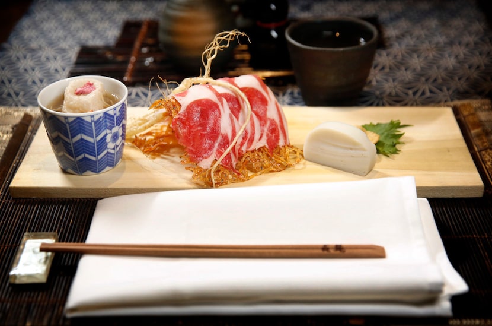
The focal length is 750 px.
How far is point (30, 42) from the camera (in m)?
0.89
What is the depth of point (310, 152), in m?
0.61
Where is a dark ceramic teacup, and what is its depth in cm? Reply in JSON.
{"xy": [331, 59], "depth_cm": 67.6}
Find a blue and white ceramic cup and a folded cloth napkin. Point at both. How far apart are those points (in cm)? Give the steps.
Blue and white ceramic cup: at (86, 129), depth: about 56.5 cm
Folded cloth napkin: at (270, 278), depth: about 48.1 cm
Gap across the image: about 16.8 cm
Depth gap = 56.5 - 48.1 = 8.4 cm
Total distance = sqrt(gap across the image^2 + depth gap^2) = sqrt(16.8^2 + 8.4^2) = 18.8 cm
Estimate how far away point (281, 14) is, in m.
0.78
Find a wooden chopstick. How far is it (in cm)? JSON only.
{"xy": [222, 249], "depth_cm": 50.6}
